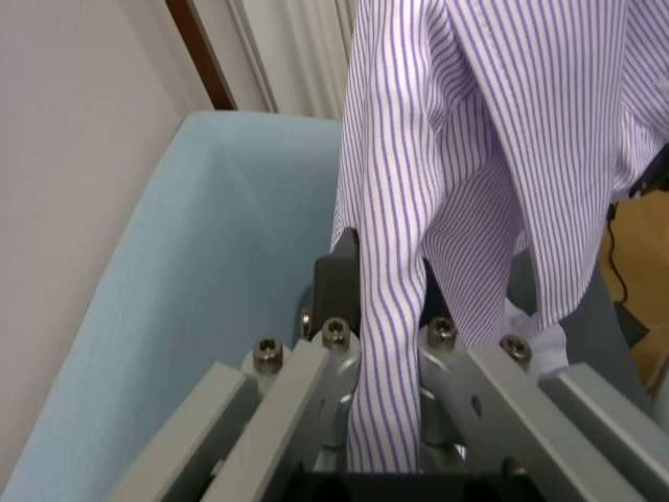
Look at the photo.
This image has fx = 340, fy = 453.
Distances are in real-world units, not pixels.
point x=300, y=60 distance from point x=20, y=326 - 0.922 m
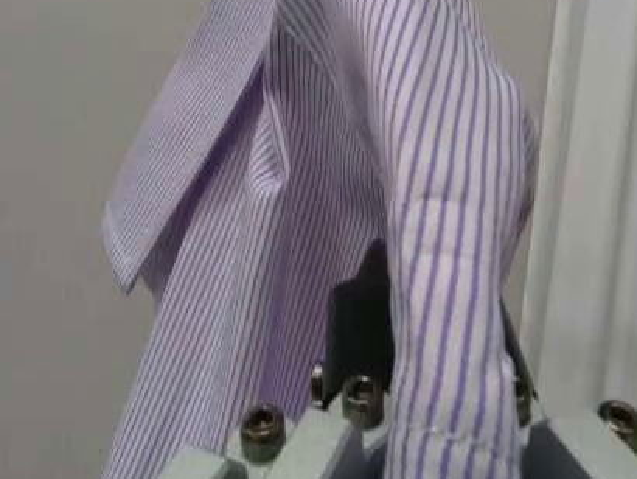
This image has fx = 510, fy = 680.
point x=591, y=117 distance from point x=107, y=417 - 0.620 m
